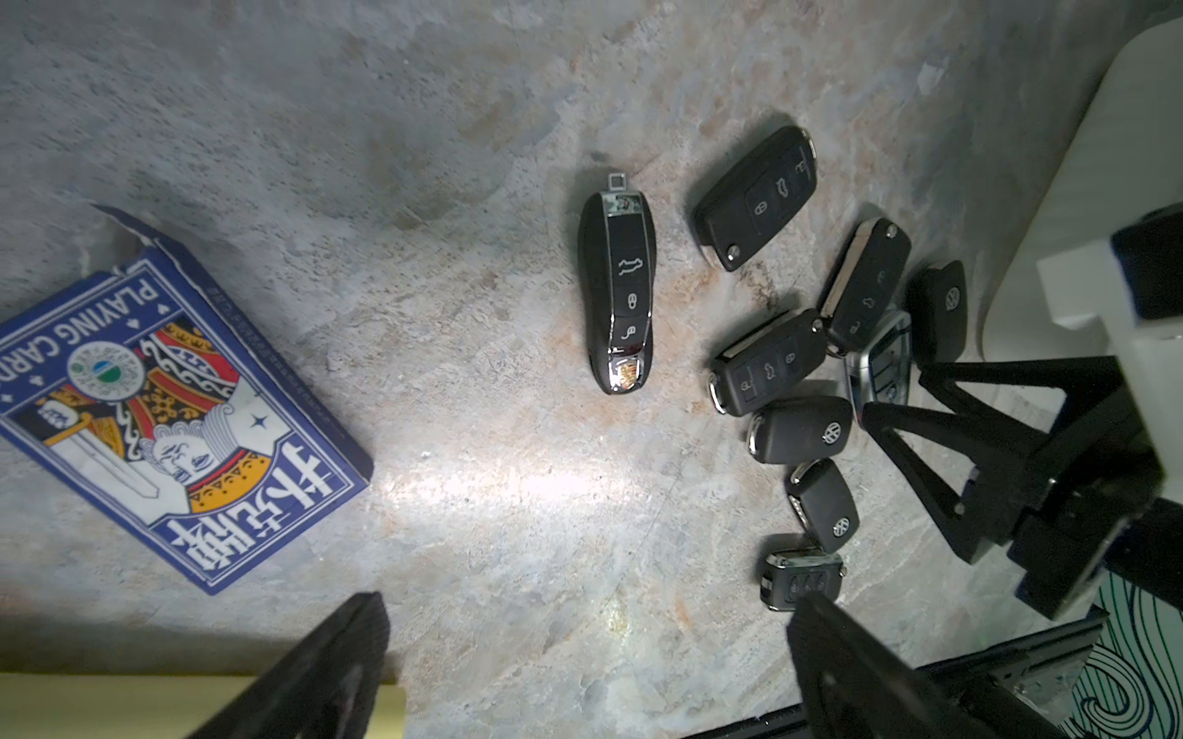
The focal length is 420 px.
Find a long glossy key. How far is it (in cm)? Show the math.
Pixel: (620, 301)
Endpoints: (583, 285), (653, 282)
Span in pixels = sqrt((653 - 583)^2 + (285 - 282)^2) = 70 px
Physical span ≈ 2.8 cm
Depth = focal length * physical span / span in pixels = 420 * 2.8 / 70 = 16.8 cm
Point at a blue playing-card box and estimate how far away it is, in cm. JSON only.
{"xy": [161, 410], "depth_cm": 11.8}
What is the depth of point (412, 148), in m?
0.142
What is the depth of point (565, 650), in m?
0.220
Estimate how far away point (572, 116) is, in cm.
15.8
